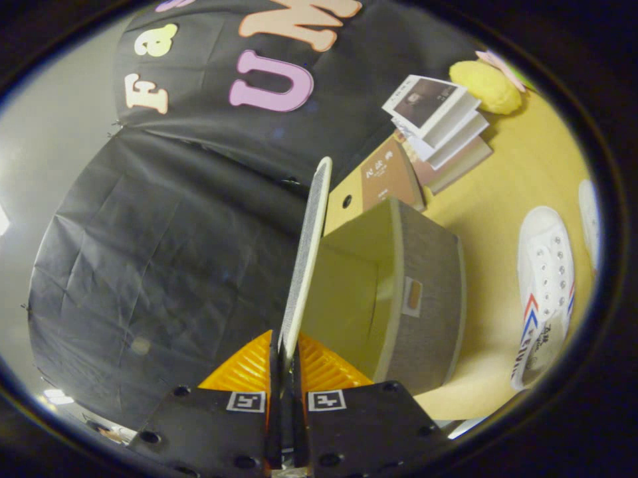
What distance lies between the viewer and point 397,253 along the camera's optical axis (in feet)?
0.66

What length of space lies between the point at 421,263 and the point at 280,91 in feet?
2.70

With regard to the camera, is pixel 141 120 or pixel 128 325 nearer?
pixel 128 325

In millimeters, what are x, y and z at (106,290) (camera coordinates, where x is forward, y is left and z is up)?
(618, 971, -269)

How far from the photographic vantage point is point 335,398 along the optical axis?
0.06m

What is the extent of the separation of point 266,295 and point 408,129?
0.87 meters

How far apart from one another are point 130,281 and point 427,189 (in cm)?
115.2

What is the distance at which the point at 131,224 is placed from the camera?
29.41 inches

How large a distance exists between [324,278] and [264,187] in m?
0.76

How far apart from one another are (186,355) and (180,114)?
4.327 feet

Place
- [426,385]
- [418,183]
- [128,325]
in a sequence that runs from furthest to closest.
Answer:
[128,325] > [418,183] > [426,385]

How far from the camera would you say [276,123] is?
784mm

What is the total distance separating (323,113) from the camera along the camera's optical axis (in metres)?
0.71

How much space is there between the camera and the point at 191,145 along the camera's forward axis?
0.91 metres

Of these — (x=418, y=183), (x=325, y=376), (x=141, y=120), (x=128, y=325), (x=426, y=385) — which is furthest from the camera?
(x=141, y=120)

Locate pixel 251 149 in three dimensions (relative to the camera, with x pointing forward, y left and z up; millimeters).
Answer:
(936, 309, 501)

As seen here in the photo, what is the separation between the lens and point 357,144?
812mm

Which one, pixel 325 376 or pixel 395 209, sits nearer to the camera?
pixel 325 376

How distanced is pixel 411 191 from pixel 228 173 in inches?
33.86

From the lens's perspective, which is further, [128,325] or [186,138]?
[186,138]

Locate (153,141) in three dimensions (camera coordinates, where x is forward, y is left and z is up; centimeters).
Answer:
(83.4, 88.4, 65.6)

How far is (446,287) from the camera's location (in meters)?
0.23

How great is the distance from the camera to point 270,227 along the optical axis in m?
1.00
